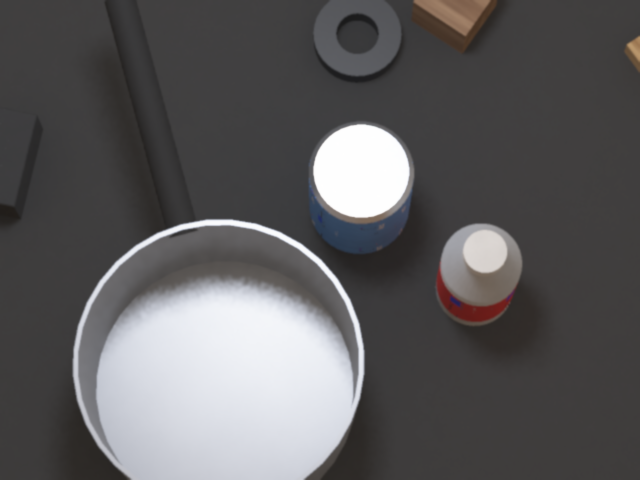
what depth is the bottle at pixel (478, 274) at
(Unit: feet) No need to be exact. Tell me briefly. It's about 6 ft away.
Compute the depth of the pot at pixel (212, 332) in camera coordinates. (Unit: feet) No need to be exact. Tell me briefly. 6 ft, roughly.
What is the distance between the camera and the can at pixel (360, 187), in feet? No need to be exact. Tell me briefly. Depth: 6 ft.
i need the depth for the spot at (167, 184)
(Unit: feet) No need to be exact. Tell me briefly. Looks like 6 ft.
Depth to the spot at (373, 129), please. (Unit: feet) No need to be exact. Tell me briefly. 6 ft, roughly.
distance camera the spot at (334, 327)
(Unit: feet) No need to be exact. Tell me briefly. I'd say 6 ft.
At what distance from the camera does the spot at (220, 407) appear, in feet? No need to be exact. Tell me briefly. I'd say 6 ft.
